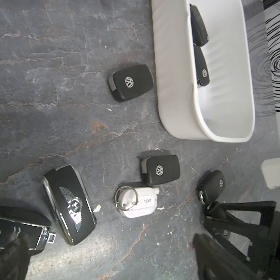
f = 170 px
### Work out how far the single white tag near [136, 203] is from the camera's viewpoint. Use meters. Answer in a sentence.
In camera coordinates, the single white tag near [136, 203] has a depth of 0.190 meters.

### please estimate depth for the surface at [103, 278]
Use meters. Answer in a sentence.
The surface at [103, 278] sits 0.176 meters from the camera.

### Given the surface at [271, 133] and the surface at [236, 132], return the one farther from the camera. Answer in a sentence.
When the surface at [271, 133] and the surface at [236, 132] are compared by camera distance, the farther is the surface at [271, 133].

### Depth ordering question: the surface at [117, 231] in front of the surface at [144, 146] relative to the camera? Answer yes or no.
yes

